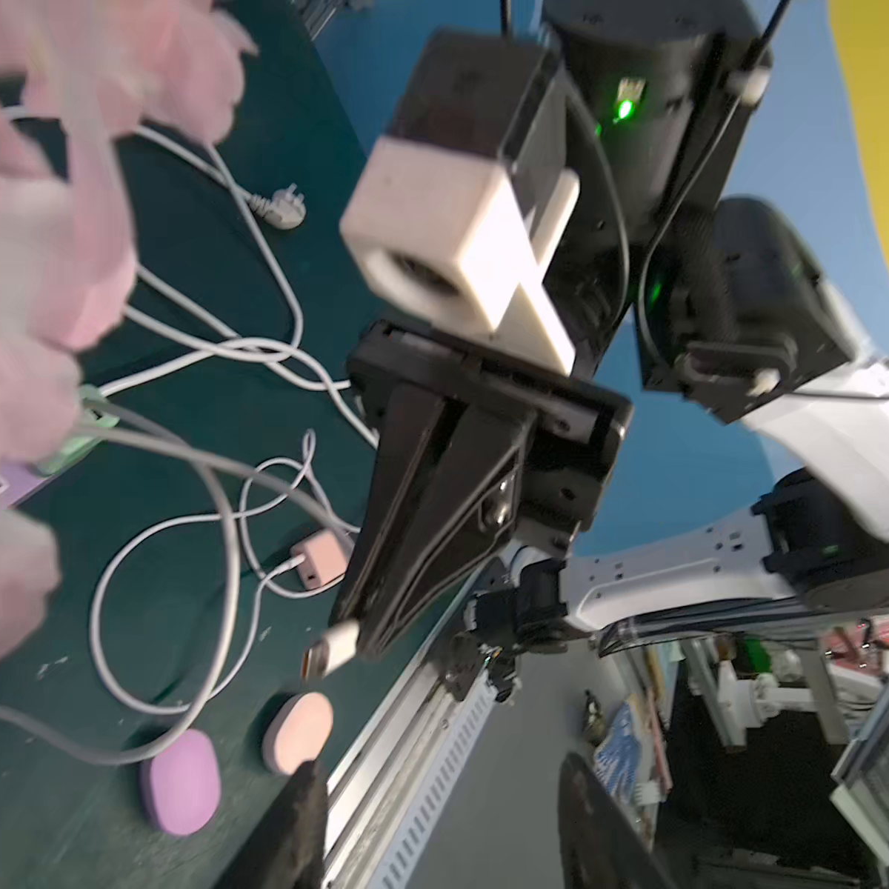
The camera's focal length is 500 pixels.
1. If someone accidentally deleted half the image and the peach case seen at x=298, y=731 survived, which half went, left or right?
Right.
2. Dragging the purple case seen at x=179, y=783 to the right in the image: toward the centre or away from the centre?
Toward the centre.
